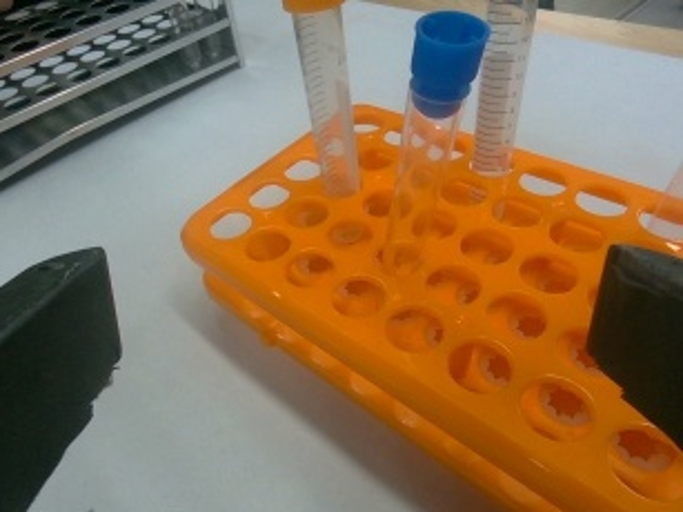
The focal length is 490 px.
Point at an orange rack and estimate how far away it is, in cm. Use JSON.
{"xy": [448, 343], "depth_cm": 14.5}
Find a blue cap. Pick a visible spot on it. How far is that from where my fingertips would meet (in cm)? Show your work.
Where the fingertips would meet: at (355, 295), depth ≈ 11.2 cm
Blue cap: at (450, 38), depth ≈ 10.9 cm
Ahead = object depth - fingertip depth = 10.9 - 11.2 = -0.3 cm
Right of the fingertips ≈ 2.1 cm
Down from the fingertips ≈ -5.8 cm
Straight-line distance = √(ahead² + right² + down²) = √((-0.3)² + 2.1² + (-5.8)²) = 6.2 cm
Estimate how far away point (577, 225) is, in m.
0.17
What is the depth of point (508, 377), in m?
0.14
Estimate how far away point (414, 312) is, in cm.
15.8
